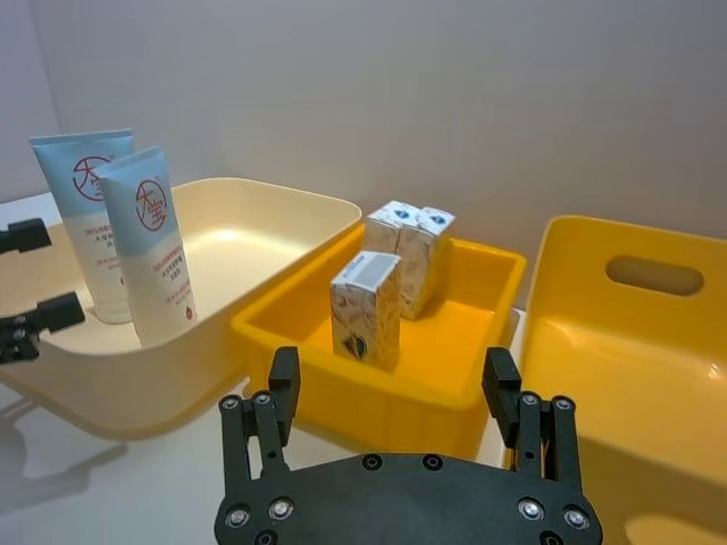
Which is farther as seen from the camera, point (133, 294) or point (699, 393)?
point (699, 393)

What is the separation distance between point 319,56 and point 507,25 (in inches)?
7.87

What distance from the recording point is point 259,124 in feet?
1.839

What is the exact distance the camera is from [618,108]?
1.253ft

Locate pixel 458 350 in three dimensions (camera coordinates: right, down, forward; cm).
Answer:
(8.6, 7.3, 41.6)

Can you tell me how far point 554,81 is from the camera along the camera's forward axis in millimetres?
396

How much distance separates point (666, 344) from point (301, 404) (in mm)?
353

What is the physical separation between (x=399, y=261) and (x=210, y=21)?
1.341 feet

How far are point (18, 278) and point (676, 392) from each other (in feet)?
2.013

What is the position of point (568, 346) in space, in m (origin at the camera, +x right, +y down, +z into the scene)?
(0.200, 0.073, 0.438)

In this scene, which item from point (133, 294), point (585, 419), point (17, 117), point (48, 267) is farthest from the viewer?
point (17, 117)

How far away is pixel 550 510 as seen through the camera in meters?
0.110

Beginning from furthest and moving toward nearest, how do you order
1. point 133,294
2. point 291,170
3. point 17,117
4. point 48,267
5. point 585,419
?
point 17,117
point 291,170
point 48,267
point 585,419
point 133,294

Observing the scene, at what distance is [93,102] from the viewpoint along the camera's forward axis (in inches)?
26.96

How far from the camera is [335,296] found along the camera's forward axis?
31.6cm

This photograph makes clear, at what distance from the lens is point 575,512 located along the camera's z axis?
0.365 ft

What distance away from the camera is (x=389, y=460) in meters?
0.124

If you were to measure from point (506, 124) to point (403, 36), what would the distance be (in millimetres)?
133

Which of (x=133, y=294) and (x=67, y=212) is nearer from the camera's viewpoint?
(x=133, y=294)

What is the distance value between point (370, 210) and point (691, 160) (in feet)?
1.033

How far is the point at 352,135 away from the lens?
50.8 centimetres

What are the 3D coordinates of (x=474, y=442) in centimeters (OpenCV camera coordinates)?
(7.3, 11.4, 29.8)

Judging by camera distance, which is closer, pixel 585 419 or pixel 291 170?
pixel 585 419
